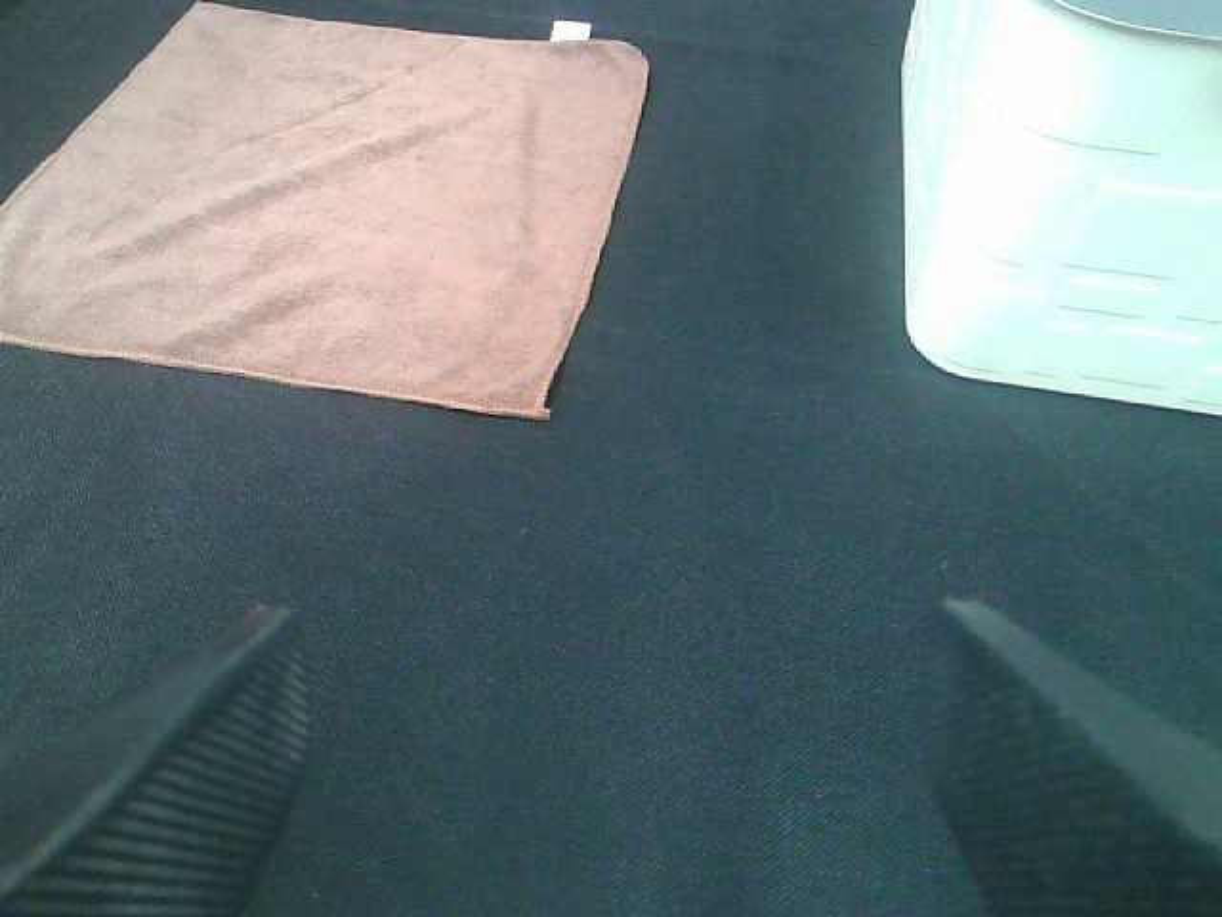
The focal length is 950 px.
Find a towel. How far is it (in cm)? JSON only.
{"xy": [335, 201], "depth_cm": 55.2}
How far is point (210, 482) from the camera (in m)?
0.43
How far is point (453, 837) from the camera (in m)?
0.34
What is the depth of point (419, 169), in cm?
57.4
